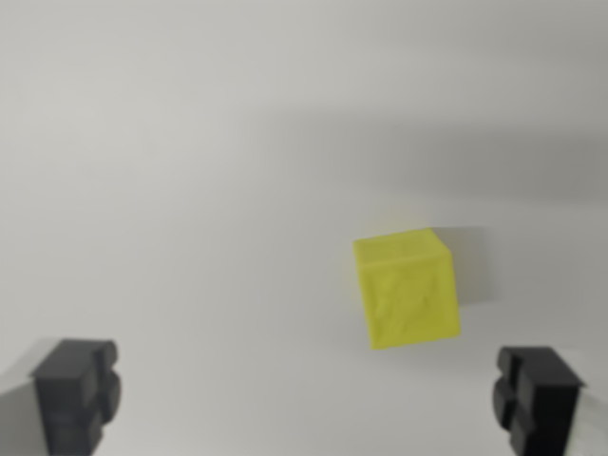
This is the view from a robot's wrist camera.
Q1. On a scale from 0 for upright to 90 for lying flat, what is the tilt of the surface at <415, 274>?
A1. 87 deg

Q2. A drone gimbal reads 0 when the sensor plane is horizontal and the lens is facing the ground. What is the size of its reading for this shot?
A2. 15 deg

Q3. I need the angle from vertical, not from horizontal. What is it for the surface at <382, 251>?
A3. 2 deg

